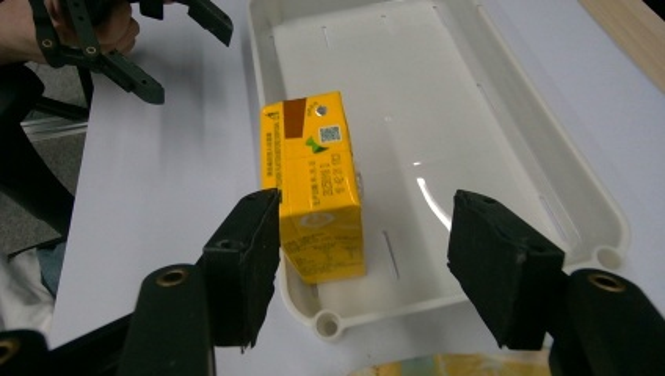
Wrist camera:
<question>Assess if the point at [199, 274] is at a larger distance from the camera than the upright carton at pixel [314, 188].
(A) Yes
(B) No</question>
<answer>B</answer>
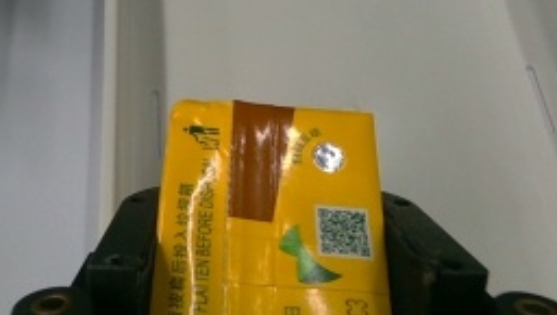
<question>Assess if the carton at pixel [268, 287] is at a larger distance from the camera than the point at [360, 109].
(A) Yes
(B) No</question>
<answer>B</answer>
